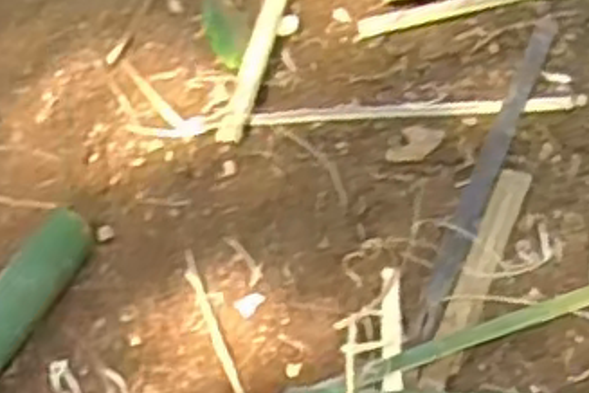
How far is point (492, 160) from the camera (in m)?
1.002
